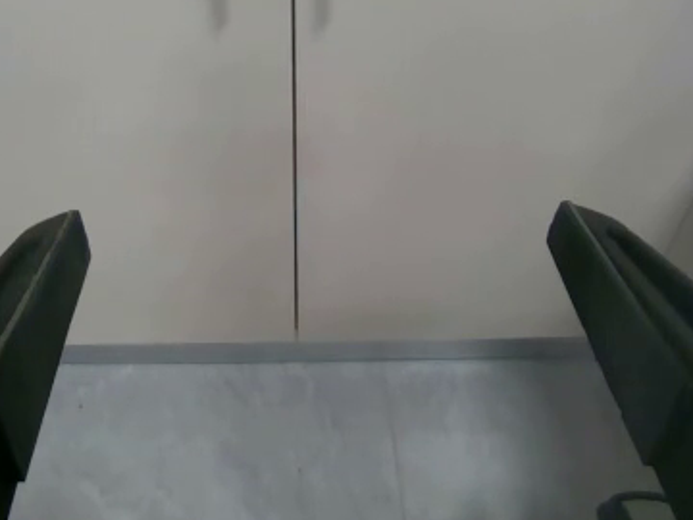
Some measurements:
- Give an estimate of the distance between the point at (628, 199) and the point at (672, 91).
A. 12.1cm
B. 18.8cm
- A
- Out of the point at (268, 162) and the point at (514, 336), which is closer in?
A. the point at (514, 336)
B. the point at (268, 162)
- B
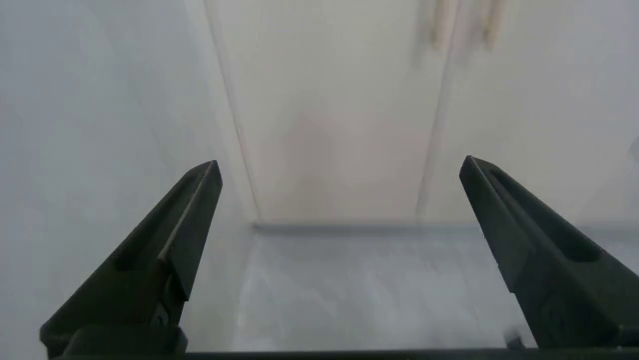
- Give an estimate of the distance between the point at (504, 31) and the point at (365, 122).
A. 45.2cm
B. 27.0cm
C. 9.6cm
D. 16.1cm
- B
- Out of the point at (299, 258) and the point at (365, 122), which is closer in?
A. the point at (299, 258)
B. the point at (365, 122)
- B
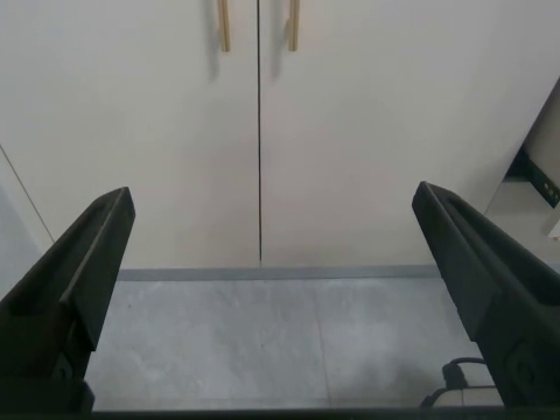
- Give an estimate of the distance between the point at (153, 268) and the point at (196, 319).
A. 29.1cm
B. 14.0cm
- B
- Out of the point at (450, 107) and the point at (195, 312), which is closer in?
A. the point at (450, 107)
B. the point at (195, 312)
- A
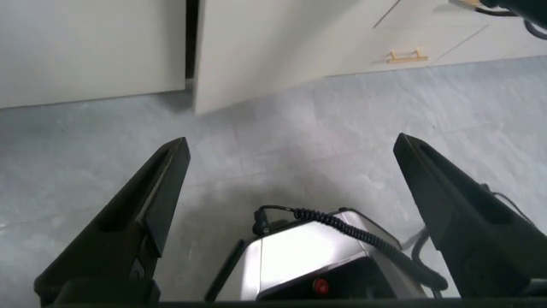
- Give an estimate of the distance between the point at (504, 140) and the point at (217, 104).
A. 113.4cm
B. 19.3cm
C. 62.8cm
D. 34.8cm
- A
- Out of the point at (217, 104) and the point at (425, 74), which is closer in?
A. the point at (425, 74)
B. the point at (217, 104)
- B
